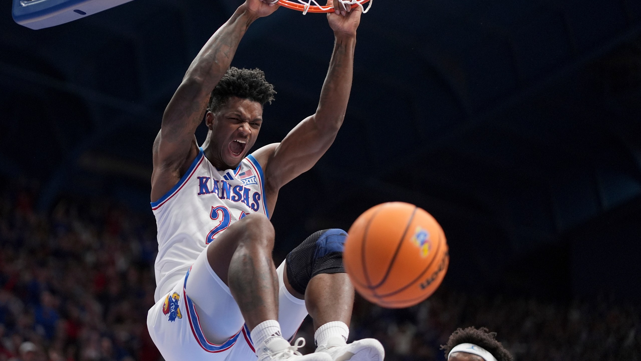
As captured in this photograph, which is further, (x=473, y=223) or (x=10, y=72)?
(x=473, y=223)

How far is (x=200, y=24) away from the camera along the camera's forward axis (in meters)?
12.2

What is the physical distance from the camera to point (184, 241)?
3.80 metres

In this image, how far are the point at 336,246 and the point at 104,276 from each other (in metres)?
9.58

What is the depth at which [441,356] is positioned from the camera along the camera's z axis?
1556cm

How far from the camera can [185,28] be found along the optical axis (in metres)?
12.2

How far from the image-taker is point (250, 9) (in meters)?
3.97

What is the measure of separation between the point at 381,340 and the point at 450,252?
24.0ft

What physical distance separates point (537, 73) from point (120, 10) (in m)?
8.64

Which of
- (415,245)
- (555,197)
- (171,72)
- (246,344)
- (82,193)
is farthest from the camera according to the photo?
(555,197)

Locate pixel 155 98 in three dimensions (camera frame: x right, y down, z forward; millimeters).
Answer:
(-3348, -1665, 13305)

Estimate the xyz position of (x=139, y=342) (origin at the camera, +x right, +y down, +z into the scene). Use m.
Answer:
(-3.02, 2.69, 10.94)

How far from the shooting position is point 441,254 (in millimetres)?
2969

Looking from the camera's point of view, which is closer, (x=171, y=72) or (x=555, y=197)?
(x=171, y=72)

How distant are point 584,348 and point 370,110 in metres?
7.89

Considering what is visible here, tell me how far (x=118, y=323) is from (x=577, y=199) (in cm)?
1455

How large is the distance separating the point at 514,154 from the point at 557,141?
1168mm

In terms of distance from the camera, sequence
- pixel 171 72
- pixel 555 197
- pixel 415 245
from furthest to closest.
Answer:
pixel 555 197
pixel 171 72
pixel 415 245

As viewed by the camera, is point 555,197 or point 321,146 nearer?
point 321,146

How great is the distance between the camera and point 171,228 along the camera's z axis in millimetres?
3844

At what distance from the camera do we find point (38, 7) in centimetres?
454

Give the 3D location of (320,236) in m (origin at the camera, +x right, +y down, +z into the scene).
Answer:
(0.00, 0.31, 3.66)

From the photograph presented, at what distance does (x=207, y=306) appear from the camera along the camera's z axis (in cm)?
342
